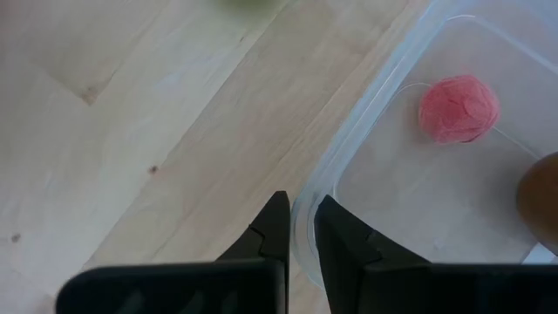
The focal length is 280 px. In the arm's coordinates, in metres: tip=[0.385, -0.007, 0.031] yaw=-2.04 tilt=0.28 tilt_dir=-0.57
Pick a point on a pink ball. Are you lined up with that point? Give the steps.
Pink ball: pixel (459, 108)
Where the gripper would land: (298, 192)
Offset right in the picture ≈ 0.066 m
Offset up in the picture ≈ 0.041 m
Picture right, in the arm's axes = (cos(yaw), sin(yaw)) = (cos(-2.04), sin(-2.04)) = (-0.452, -0.892)
Picture up, in the arm's axes = (-sin(yaw), cos(yaw)) = (0.892, -0.452)
Move = offset right * picture right + offset up * picture up = 0.066 * (-0.452, -0.892) + 0.041 * (0.892, -0.452) = (0.007, -0.077) m
Goal = tip + move = (0.385, -0.007) + (0.007, -0.077) = (0.392, -0.084) m
Distance to move = sqrt(0.007^2 + (-0.077)^2) = 0.077 m
Lined up (within 0.02 m)? 0.077 >= 0.02, so no
